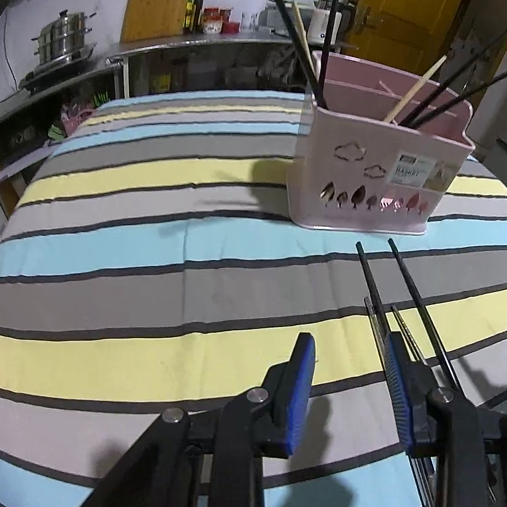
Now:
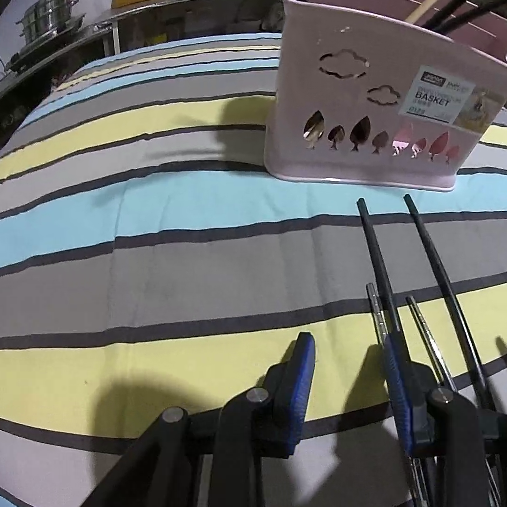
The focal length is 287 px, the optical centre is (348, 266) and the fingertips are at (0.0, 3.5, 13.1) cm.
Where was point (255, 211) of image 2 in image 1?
[288, 249]
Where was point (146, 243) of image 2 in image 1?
[210, 266]
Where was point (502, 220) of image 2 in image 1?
[463, 254]
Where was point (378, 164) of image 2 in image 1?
[370, 217]
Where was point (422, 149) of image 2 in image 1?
[401, 205]
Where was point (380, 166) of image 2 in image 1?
[372, 218]
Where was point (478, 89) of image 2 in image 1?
[439, 162]
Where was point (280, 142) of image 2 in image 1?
[303, 202]
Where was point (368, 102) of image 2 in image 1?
[364, 176]
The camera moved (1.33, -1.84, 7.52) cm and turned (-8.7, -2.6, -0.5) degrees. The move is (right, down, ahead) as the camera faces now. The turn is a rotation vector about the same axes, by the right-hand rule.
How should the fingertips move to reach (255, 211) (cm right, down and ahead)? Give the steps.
Match in image 1: (288, 249)
Lens distortion: small
Without the rotation = (288, 249) rotated by (8.7, 2.6, 0.5) degrees = (301, 204)
Parallax in x = 301 - 255 = 46 px
Pixels from centre = 301 - 348 = -47 px
Depth = (focal length * move right - pixels from centre * move ahead) / parallax = (287 * 1.33 - (-47) * 7.52) / 46 = (381.71 - (-353.44)) / 46 = 735.15 / 46 = 16.0 cm
Right of the camera ≈ -5.4 cm
Down from the camera ≈ -3.2 cm
From the fingertips = (right, down, depth) - fingertips = (-5.4, -3.2, 16.0) - (0.0, 3.5, 13.1) = (-5.4, -6.7, 2.9) cm
Is that point where the fingertips would close? no
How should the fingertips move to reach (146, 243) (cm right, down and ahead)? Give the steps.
Match in image 1: (210, 266)
Lens distortion: too large to triangulate
Depth ≈ 12.4 cm
Right of the camera ≈ -10.7 cm
Down from the camera ≈ -1.2 cm
From the fingertips = (right, down, depth) - fingertips = (-10.7, -1.2, 12.4) - (0.0, 3.5, 13.1) = (-10.7, -4.7, -0.7) cm
Is that point where the fingertips would close? no
